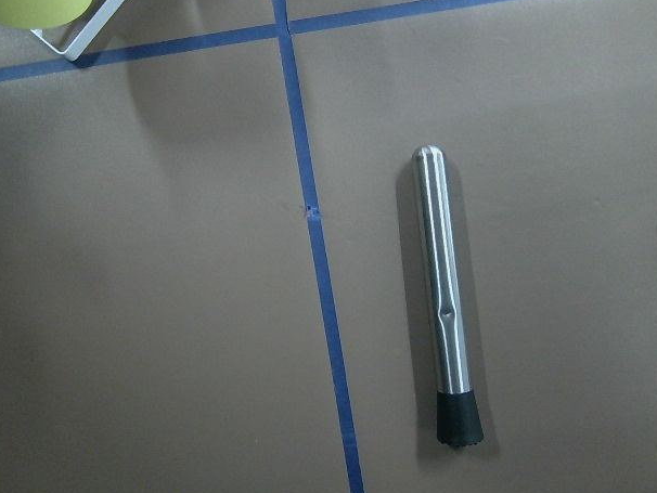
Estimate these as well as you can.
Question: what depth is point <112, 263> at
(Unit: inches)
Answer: roughly 14.3 inches

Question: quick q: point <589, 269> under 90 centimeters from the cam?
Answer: yep

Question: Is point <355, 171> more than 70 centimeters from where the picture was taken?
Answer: nope

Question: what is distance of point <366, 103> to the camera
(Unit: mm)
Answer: roughly 366 millimeters

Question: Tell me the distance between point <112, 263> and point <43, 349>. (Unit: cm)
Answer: roughly 7.9 centimeters

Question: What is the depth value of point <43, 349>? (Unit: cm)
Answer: roughly 36.3 centimeters

